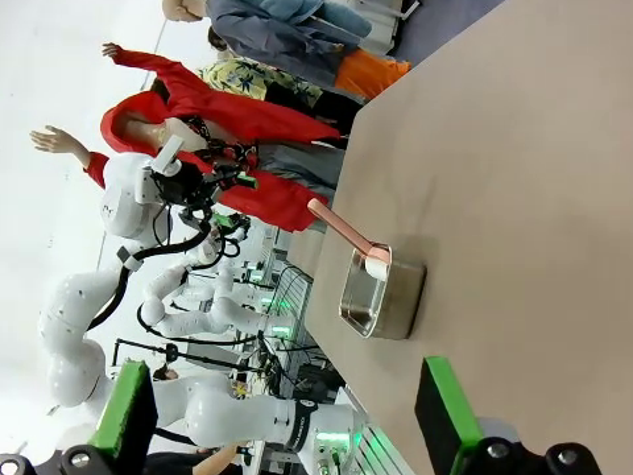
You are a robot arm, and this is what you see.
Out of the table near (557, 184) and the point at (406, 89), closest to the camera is the table near (557, 184).
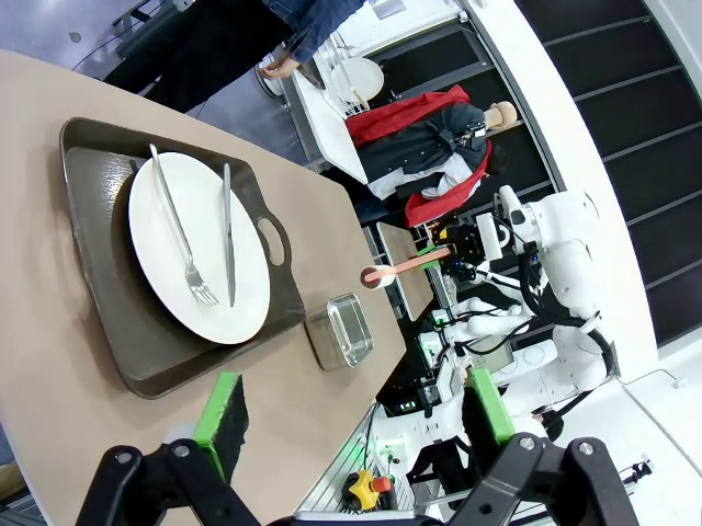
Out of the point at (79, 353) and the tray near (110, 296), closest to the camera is the point at (79, 353).
